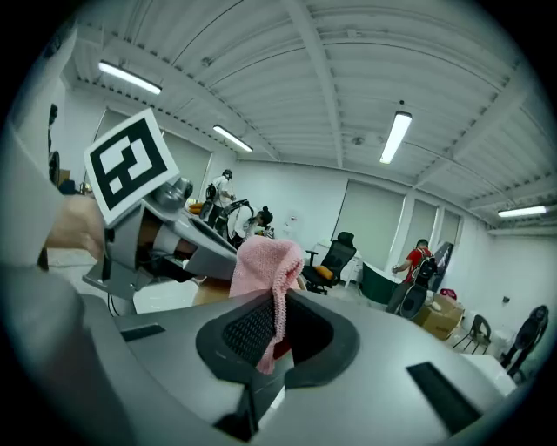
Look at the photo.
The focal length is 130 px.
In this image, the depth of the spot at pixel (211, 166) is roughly 3.929 m.
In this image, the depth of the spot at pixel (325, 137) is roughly 2.256 m.
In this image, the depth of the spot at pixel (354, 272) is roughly 2.832 m.
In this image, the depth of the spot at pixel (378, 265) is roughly 2.755 m.
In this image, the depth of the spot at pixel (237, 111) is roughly 2.048 m.
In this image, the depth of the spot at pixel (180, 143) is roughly 2.825 m.
